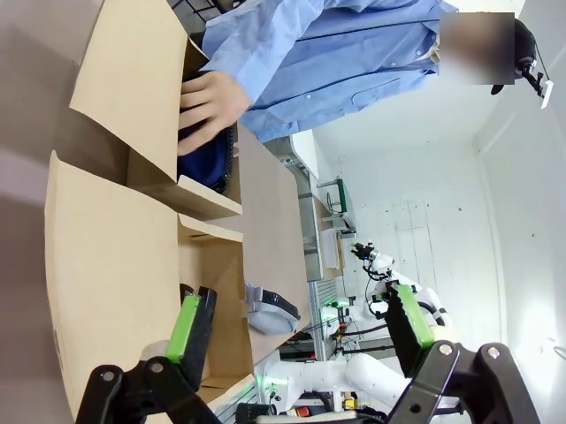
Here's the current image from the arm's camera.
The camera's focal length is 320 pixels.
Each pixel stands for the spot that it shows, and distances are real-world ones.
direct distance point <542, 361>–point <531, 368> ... 0.20 meters
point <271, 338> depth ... 0.80 meters
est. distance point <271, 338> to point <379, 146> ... 3.14 meters
